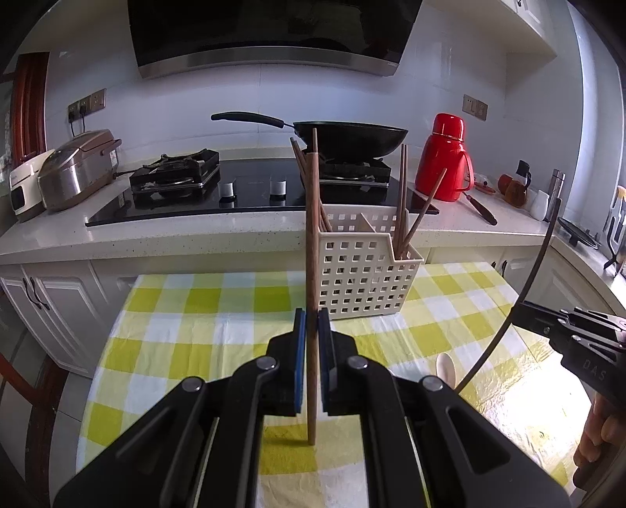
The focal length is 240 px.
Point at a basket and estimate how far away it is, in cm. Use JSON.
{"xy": [364, 281], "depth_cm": 30.8}
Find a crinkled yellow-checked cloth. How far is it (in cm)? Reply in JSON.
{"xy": [179, 327], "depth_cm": 30.5}
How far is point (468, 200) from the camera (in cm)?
57.1
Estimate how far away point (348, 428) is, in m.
0.21
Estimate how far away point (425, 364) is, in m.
0.28
